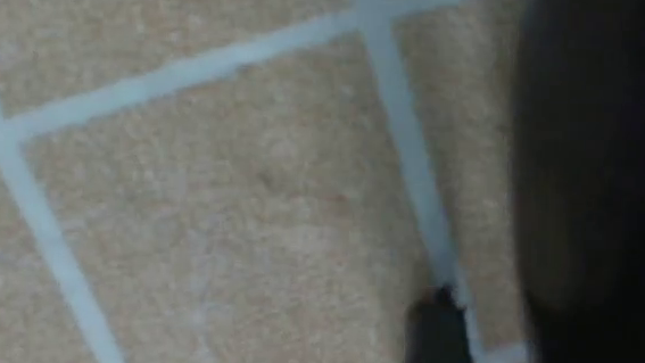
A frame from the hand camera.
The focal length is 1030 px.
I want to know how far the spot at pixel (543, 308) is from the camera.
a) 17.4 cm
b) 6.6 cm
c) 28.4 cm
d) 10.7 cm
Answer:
d
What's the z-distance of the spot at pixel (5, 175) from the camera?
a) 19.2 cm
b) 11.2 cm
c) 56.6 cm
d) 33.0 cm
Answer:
b
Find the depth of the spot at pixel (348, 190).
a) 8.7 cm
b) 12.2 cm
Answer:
b
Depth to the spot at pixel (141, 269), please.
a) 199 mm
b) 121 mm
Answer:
b
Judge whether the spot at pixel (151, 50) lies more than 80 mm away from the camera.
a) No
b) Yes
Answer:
b
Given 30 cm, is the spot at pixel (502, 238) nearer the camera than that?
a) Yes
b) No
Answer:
a
